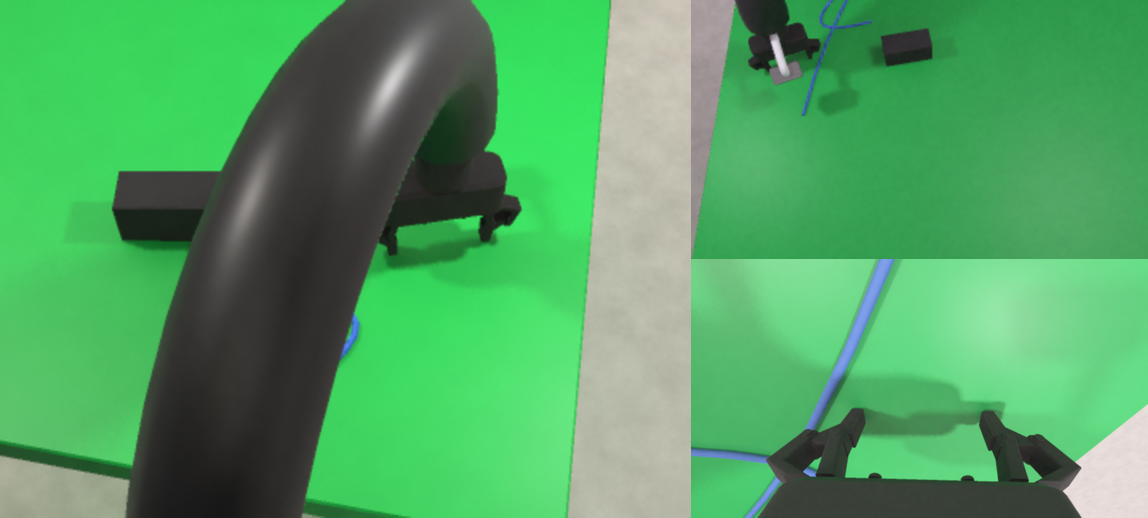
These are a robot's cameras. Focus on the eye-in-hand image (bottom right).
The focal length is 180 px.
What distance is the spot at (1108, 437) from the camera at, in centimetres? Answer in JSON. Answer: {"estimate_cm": 125.4}
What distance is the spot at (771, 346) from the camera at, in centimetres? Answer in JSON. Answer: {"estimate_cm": 9.9}
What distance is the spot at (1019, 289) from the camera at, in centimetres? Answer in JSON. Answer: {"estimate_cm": 8.5}
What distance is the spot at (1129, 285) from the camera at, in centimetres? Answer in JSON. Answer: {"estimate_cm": 8.4}
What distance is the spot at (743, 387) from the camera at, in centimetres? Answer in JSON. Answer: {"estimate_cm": 11.3}
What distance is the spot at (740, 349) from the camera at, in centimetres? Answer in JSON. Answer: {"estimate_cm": 10.0}
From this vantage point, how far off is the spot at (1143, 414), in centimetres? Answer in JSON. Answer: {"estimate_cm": 115.4}
